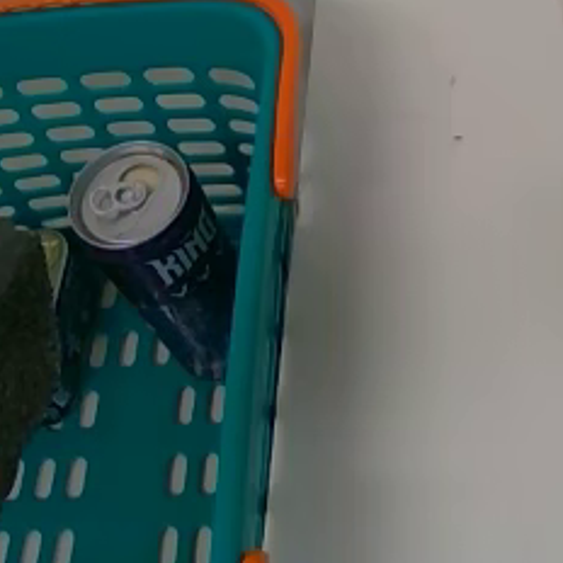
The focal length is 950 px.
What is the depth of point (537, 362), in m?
0.359
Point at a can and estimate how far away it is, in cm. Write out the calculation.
Pixel: (139, 209)
Edges: (121, 292), (220, 226)
Size in pixels = √((220 - 121)² + (292 - 226)²) = 119 px
Actual size ≈ 5.3 cm
Depth = focal length × actual size / size in pixels = 950 × 5.3 / 119 = 42.3 cm
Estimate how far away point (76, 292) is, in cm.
53.9
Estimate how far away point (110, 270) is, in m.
0.411
